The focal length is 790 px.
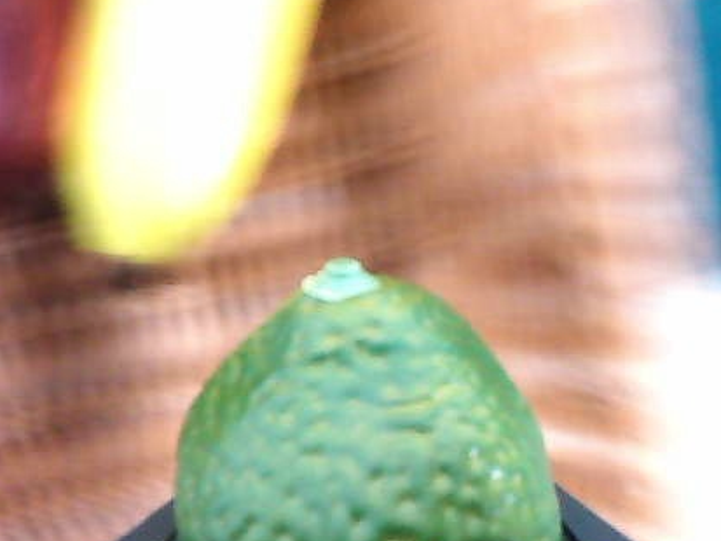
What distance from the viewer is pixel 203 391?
10.4 cm

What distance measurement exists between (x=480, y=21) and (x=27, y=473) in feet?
0.477

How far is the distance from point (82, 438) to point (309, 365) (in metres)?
0.117

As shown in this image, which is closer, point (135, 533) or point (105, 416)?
point (135, 533)

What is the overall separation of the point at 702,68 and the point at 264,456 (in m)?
0.177

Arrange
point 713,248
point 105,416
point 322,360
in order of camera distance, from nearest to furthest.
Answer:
point 322,360 < point 105,416 < point 713,248

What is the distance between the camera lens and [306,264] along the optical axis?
19.4cm

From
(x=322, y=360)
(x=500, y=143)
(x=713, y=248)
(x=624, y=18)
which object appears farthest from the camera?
(x=713, y=248)

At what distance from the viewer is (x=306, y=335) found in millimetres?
97

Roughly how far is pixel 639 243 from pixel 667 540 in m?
0.057

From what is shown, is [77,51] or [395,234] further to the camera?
[395,234]

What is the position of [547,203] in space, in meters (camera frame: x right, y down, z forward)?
(0.037, -0.013, 0.159)

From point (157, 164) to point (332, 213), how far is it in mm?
56

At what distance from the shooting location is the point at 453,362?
96mm

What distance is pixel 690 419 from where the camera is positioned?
214 mm

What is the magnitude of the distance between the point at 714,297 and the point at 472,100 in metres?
0.093

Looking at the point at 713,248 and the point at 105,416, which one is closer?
the point at 105,416

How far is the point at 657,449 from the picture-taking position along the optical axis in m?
0.146

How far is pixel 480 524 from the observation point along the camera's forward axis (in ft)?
0.282

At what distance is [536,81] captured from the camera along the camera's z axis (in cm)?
15.5

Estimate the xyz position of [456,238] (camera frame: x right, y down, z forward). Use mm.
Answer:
(23, -8, 189)

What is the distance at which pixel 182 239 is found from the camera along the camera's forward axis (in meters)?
0.155

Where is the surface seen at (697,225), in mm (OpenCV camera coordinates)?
(90, -12, 213)
